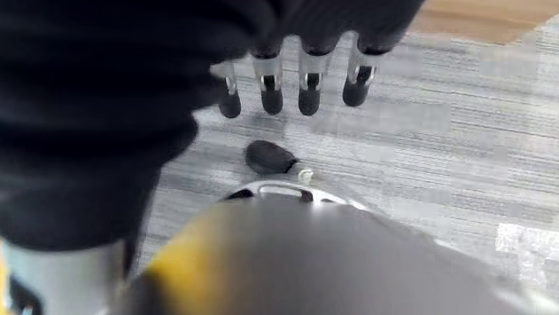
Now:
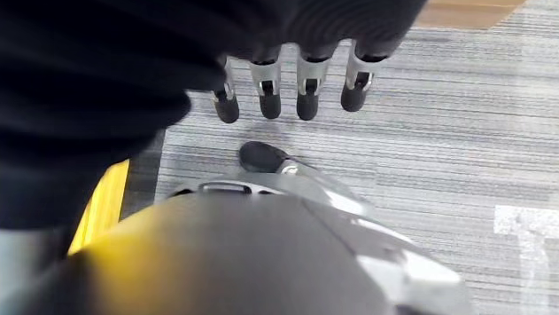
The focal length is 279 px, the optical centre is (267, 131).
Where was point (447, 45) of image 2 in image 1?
[464, 57]
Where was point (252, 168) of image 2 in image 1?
[259, 168]
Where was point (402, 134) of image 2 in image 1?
[412, 144]
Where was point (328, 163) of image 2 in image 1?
[334, 169]
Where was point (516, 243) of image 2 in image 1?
[516, 262]
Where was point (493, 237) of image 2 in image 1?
[494, 255]
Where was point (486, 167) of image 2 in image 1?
[494, 184]
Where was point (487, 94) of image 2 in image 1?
[500, 110]
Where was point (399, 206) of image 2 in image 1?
[403, 217]
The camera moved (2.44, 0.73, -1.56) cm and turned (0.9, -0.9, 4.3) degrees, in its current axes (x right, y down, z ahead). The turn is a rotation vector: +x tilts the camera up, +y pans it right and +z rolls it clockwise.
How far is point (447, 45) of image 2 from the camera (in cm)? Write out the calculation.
Match in image 1: (464, 57)
Lens distortion: small
With the camera's turn undone = (464, 57) rotated by (-0.9, 0.9, -4.3) degrees = (464, 46)
Parallax in x = 464 − 447 = 17 px
Pixels from centre = 464 − 267 = 197 px
Depth = (focal length × move right − pixels from centre × move ahead) / parallax = (279 × 2.44 − 197 × (-1.56)) / 17 = (680.76 − (-307.32)) / 17 = 988.08 / 17 = 58.1 cm
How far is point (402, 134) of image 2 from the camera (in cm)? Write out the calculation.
Match in image 1: (412, 144)
Lens distortion: small
With the camera's turn undone = (412, 144) rotated by (-0.9, 0.9, -4.3) degrees = (418, 137)
Parallax in x = 418 − 402 = 16 px
Pixels from centre = 418 − 267 = 151 px
Depth = (focal length × move right − pixels from centre × move ahead) / parallax = (279 × 2.44 − 151 × (-1.56)) / 16 = (680.76 − (-235.56)) / 16 = 916.32 / 16 = 57.3 cm
